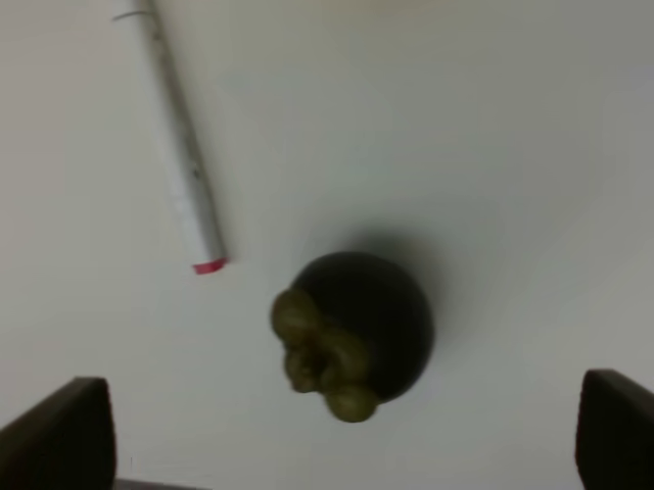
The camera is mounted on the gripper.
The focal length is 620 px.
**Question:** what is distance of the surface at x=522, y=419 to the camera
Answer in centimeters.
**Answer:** Approximately 28.6 cm.

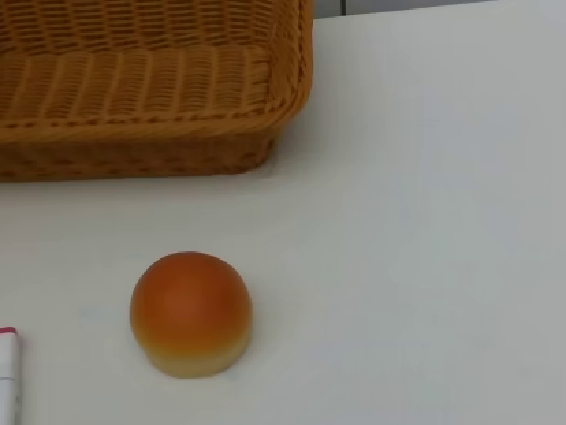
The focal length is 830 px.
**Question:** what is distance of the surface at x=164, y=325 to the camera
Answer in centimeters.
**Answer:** Approximately 40.7 cm.

